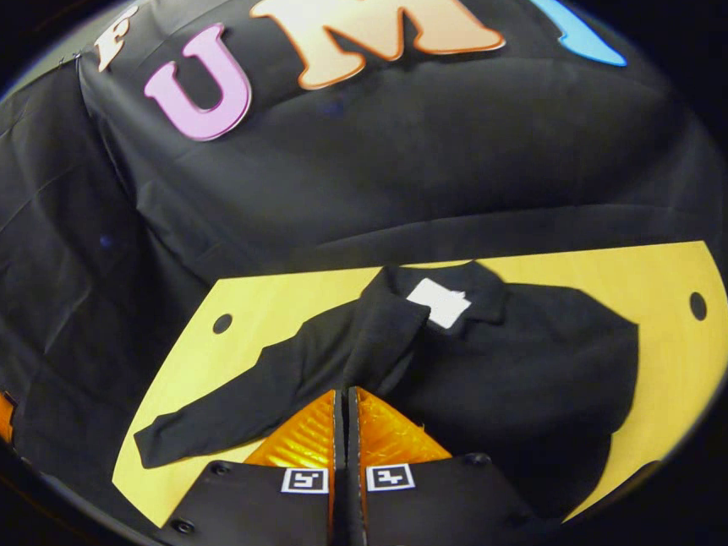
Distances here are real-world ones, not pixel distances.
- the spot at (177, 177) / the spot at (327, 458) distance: 31 inches.
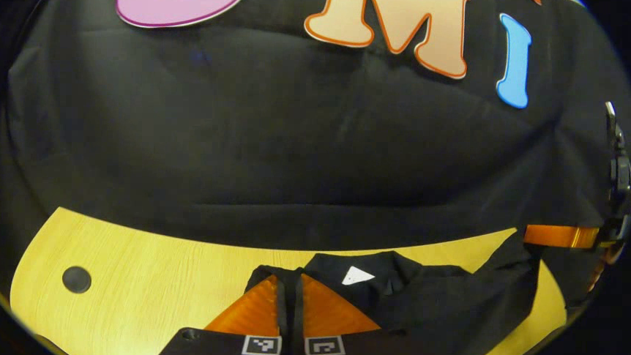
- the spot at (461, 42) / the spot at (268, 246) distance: 25 inches.
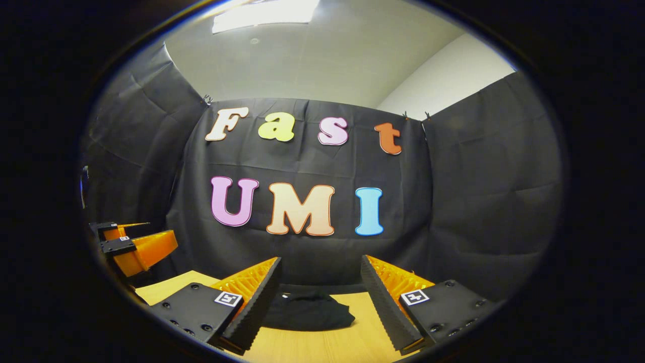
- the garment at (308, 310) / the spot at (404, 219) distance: 30 inches.
